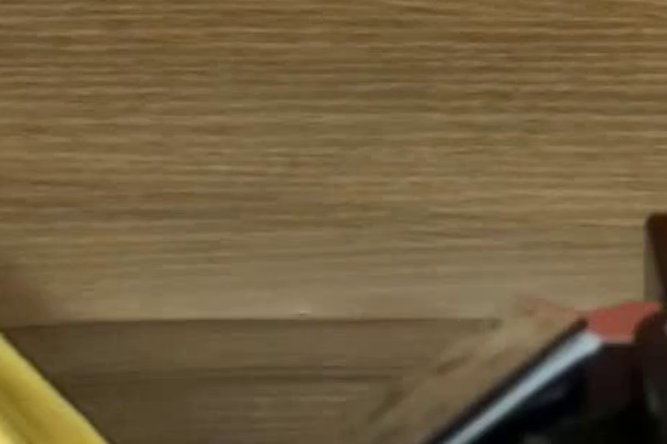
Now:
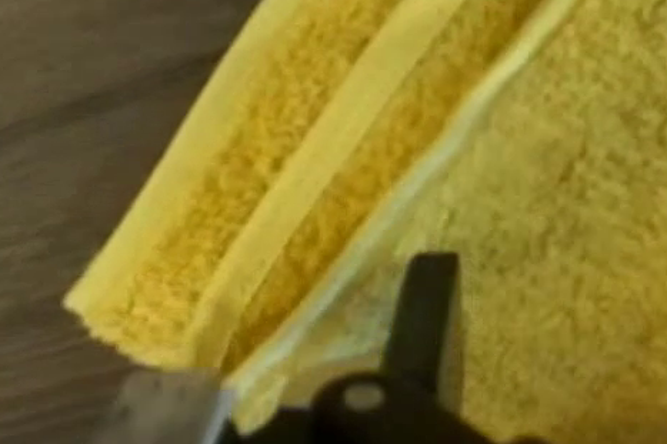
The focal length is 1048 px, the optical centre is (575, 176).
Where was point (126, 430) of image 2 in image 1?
on the gripper
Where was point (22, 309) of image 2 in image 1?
out of view
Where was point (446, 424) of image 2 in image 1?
on the gripper
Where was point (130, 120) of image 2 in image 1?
out of view
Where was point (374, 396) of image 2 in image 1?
on the gripper
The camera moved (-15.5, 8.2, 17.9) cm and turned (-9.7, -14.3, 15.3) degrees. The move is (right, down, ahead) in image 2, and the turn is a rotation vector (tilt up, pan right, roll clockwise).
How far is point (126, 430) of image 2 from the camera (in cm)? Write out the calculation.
In image 1: it moves with the camera, so can't triangulate
Depth ≈ 10.7 cm
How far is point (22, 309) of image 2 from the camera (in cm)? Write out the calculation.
In image 1: out of view, so can't triangulate
Depth ≈ 19.2 cm
